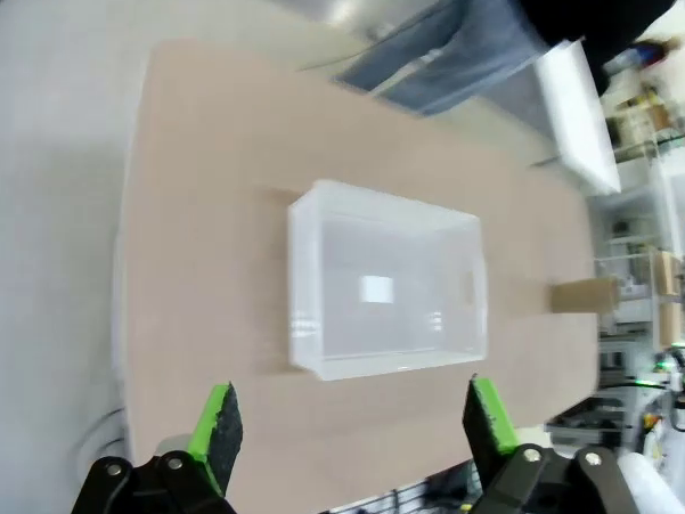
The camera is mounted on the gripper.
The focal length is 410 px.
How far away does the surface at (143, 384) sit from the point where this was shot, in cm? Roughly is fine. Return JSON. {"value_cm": 37}
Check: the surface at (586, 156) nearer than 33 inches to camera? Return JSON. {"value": false}
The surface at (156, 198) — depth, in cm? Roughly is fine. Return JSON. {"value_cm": 40}
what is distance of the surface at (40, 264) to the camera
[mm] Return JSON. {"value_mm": 909}
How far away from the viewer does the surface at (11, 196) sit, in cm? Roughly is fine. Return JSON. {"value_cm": 87}
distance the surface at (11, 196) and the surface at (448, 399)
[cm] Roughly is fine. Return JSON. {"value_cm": 119}
